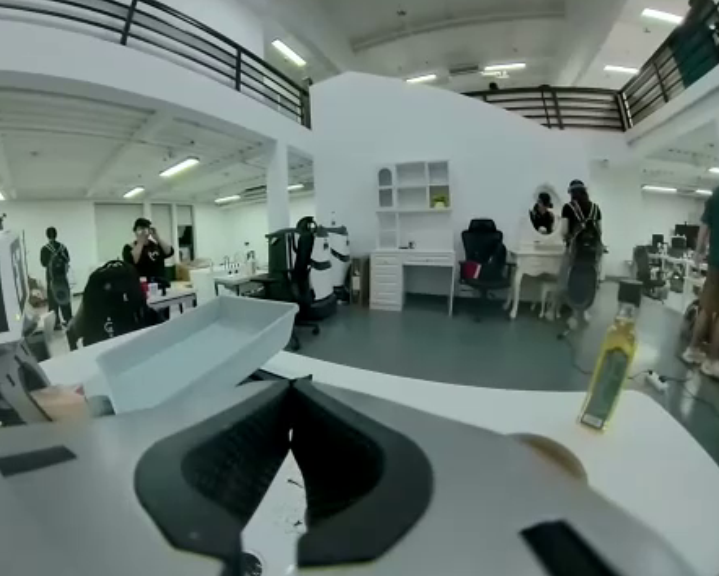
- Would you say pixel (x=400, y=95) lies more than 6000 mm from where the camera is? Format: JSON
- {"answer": false}
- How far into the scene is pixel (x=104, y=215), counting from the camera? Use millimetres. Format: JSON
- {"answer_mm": 3902}
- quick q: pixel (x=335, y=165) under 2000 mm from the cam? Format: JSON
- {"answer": false}
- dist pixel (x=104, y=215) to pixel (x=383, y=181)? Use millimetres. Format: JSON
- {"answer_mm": 6762}
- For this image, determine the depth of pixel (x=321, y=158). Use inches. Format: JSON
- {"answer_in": 138}
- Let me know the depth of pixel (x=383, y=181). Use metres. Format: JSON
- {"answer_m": 3.25}
